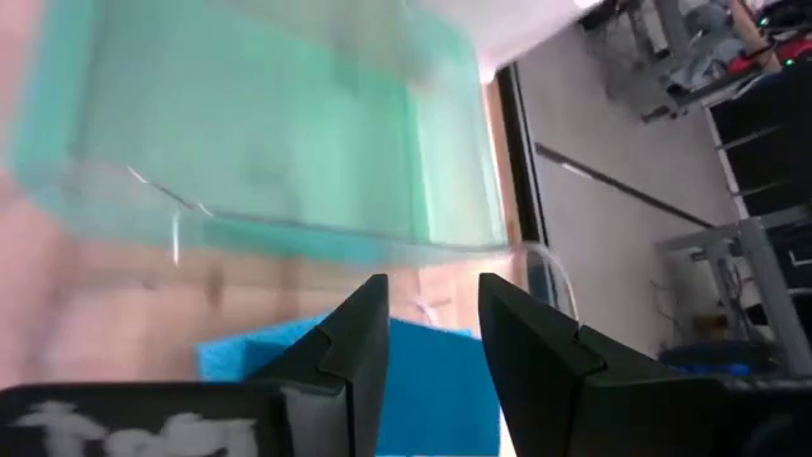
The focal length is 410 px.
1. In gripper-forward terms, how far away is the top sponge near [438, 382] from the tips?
The fingertips would come level with the top sponge near [438, 382] after a forward move of 8.4 cm.
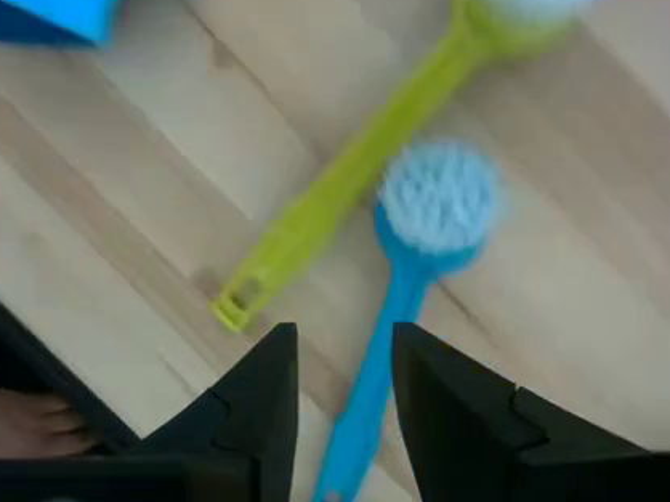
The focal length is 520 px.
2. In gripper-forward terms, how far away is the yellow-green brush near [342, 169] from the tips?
The fingertips would come level with the yellow-green brush near [342, 169] after a forward move of 9.2 cm.
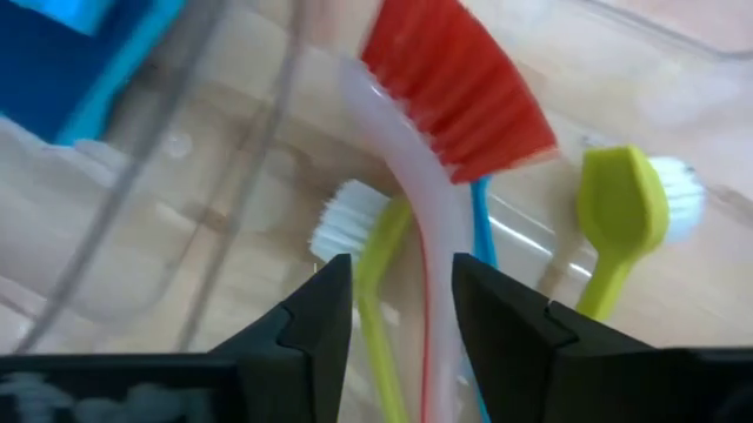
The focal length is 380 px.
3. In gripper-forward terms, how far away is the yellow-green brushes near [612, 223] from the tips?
The fingertips would come level with the yellow-green brushes near [612, 223] after a forward move of 4.4 cm.
